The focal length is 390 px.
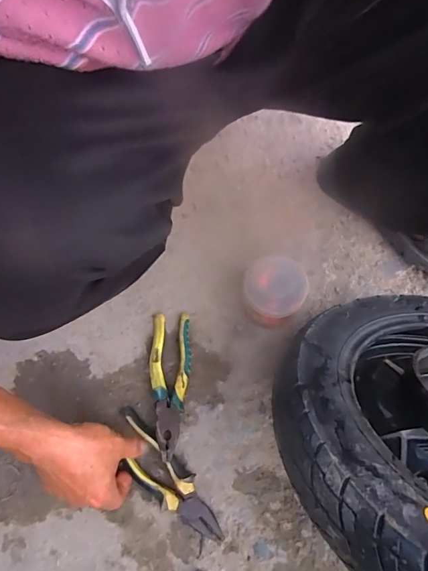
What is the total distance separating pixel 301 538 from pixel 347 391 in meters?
0.223

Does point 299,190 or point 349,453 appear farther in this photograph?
point 299,190

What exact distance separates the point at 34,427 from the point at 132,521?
0.666 ft

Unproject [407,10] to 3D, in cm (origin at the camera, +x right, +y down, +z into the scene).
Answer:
(13.7, -19.4, 30.4)

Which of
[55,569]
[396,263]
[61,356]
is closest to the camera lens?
[55,569]

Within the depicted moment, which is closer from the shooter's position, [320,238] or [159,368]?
[159,368]

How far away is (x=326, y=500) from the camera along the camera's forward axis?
27.9 cm

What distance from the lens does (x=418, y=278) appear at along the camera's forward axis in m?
0.592

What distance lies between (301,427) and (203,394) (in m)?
0.217

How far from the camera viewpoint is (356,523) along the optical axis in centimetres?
26.0

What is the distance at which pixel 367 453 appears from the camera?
0.969 ft

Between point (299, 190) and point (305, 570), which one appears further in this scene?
point (299, 190)

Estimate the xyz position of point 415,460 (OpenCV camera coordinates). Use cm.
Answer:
(17.2, 15.0, 32.4)

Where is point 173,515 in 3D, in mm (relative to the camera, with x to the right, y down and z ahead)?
(-50, 285, 451)

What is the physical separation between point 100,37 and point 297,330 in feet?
1.397

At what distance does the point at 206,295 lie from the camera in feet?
1.845

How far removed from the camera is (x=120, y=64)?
0.250 m

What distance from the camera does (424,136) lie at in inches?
15.87

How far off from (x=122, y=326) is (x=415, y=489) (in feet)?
1.324

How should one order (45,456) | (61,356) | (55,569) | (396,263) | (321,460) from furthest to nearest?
1. (396,263)
2. (61,356)
3. (55,569)
4. (45,456)
5. (321,460)

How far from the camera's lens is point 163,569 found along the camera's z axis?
42.8 centimetres

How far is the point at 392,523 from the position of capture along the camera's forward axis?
0.251m

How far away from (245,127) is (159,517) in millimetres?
619
